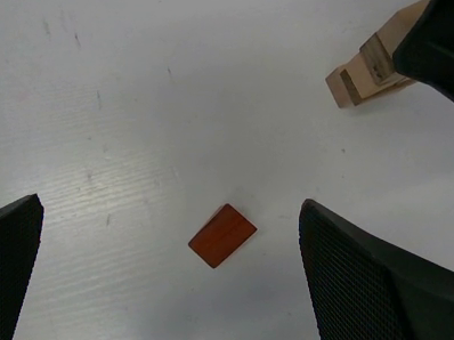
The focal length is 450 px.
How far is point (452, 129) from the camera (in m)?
0.388
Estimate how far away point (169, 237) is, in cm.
36.4
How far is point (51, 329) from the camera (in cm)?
34.8
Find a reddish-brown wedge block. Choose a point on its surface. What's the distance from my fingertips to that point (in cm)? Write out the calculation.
Where the fingertips would meet: pixel (167, 204), depth ≈ 14.9 cm
Reddish-brown wedge block: pixel (228, 228), depth ≈ 33.8 cm
Forward = object depth − fingertip depth = 33.8 − 14.9 = 18.9 cm
Right of the fingertips ≈ 3.9 cm
Down from the fingertips ≈ 4.1 cm
Total distance = √(forward² + right² + down²) = √(18.9² + 3.9² + 4.1²) = 19.7 cm
